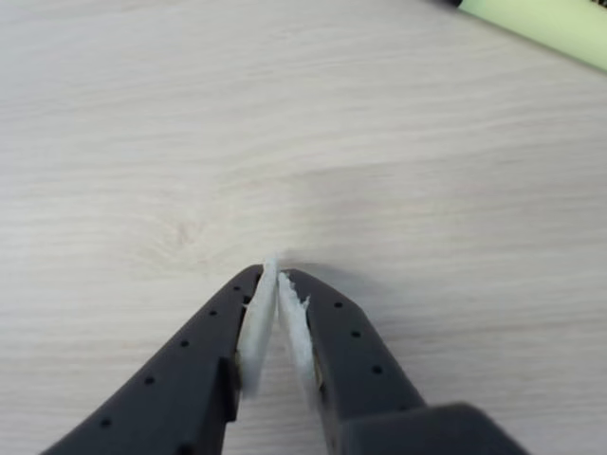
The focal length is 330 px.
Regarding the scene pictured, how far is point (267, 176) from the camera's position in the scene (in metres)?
0.13

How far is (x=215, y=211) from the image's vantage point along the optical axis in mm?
131

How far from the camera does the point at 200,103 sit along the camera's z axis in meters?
0.14

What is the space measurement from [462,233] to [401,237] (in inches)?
0.81

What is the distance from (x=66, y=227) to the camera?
139mm

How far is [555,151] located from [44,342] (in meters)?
0.21

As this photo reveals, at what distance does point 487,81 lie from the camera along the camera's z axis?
0.411 ft

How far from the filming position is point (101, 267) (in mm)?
134

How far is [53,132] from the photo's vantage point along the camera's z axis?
0.15 m

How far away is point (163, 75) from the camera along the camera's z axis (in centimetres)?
14.5

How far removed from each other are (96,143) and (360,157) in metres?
0.11

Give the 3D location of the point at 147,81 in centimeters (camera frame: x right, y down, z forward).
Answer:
(-5.7, -7.3, 14.5)

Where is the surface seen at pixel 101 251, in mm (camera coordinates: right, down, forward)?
(-71, 1, 135)

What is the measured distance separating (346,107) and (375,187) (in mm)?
35

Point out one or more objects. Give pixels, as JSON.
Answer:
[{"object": "yellow pen", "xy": [541, 24]}]
